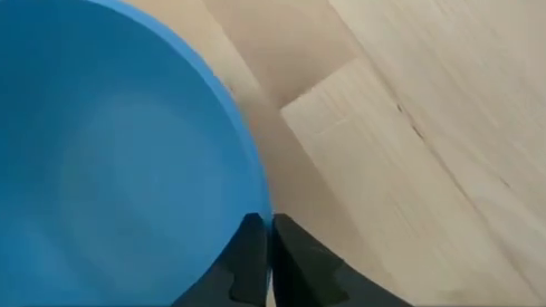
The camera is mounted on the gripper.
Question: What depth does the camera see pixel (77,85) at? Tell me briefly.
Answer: Approximately 129 mm.

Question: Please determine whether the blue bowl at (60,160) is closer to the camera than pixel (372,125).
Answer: Yes

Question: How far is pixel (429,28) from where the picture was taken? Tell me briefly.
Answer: Its depth is about 163 mm.

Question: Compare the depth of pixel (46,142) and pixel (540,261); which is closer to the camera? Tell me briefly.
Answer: The closer one is pixel (46,142).

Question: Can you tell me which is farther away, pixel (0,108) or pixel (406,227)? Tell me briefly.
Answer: Pixel (406,227) is the farther one.

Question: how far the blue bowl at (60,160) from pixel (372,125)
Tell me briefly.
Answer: 134 mm or so.

